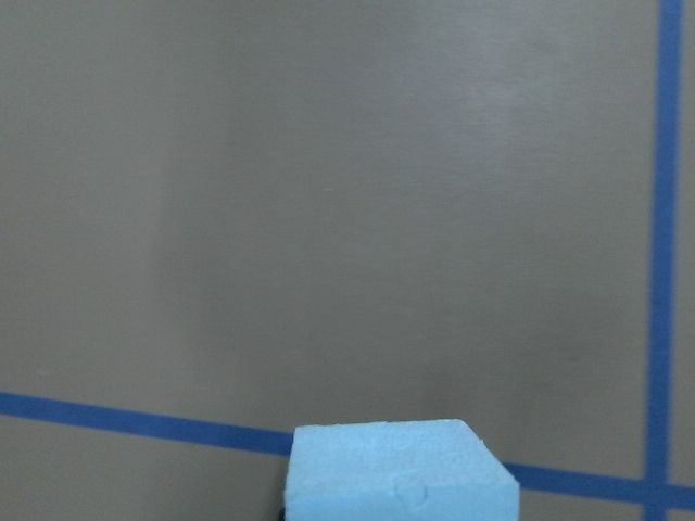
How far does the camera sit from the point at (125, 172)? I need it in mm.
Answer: 247
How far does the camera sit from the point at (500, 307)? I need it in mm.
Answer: 229
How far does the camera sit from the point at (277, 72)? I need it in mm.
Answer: 245
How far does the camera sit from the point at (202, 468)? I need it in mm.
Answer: 234
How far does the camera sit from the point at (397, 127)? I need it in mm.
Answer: 239
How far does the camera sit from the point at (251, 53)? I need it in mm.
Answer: 246
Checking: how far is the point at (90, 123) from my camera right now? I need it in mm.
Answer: 250
